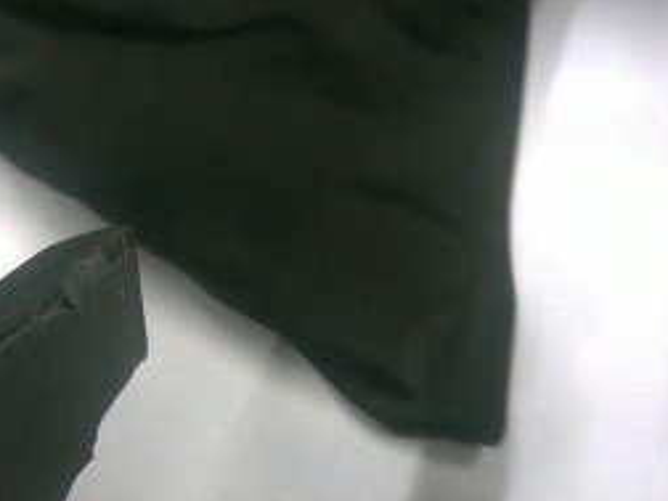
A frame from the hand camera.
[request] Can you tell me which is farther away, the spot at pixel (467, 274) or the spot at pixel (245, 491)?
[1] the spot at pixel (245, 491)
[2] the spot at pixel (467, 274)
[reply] 2
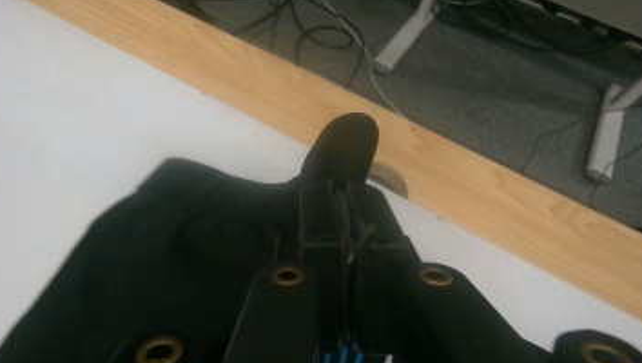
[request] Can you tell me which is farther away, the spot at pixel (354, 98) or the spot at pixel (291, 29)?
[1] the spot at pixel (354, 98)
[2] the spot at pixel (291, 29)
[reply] 2
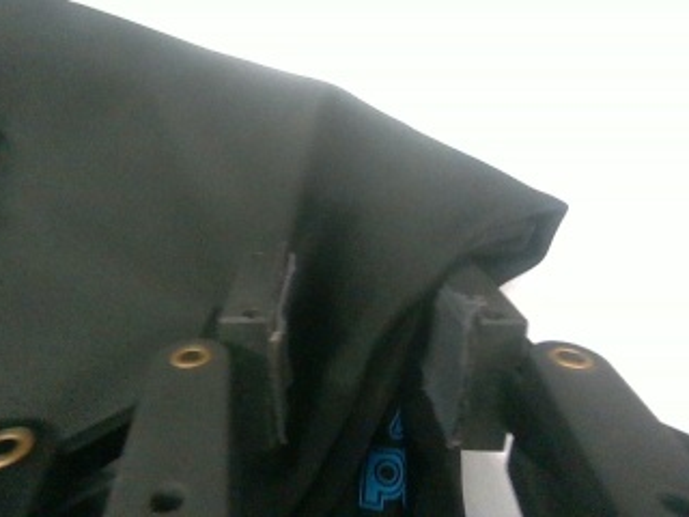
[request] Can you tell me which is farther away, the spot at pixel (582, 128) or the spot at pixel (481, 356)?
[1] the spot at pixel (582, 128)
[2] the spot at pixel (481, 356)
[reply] 1
